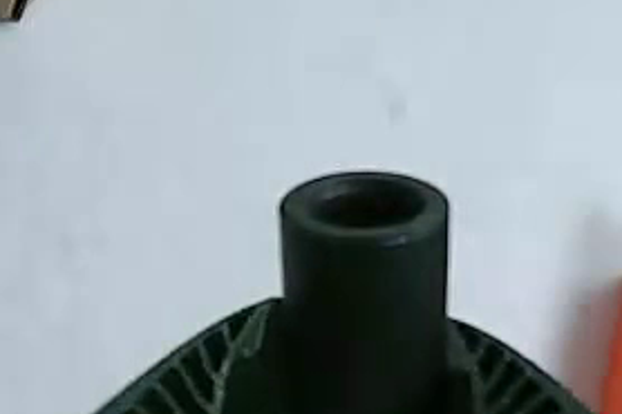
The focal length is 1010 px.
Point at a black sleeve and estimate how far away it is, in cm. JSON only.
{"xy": [365, 334], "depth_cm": 12.2}
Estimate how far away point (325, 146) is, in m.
0.341
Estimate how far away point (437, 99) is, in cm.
37.7
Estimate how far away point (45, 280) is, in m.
0.271
